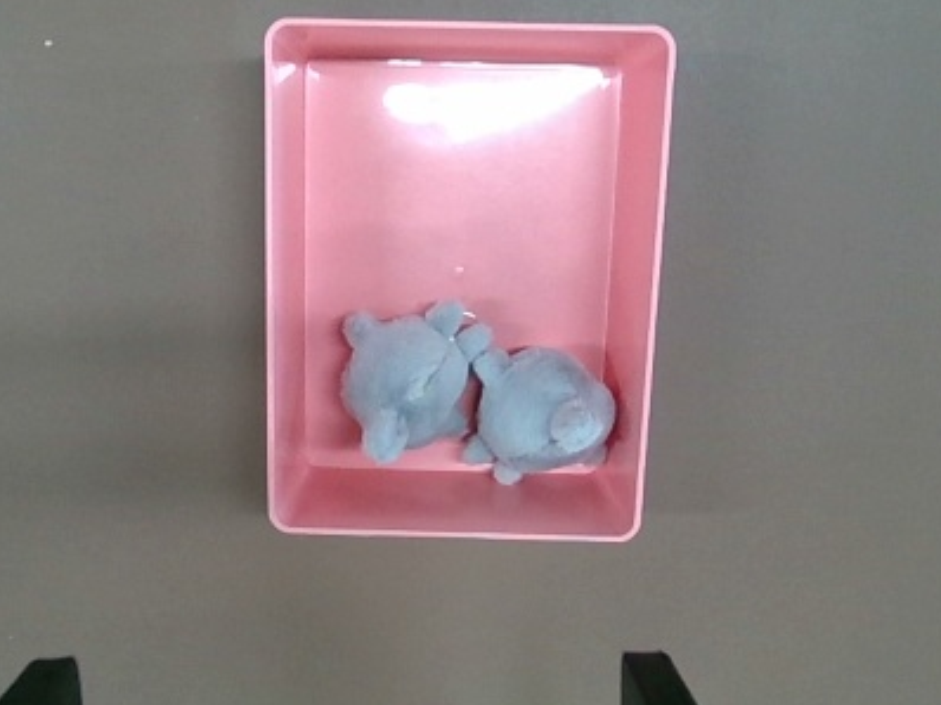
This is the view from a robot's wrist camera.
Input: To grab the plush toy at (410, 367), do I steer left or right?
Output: Right.
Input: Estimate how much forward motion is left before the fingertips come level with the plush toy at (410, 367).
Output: About 44.8 centimetres.
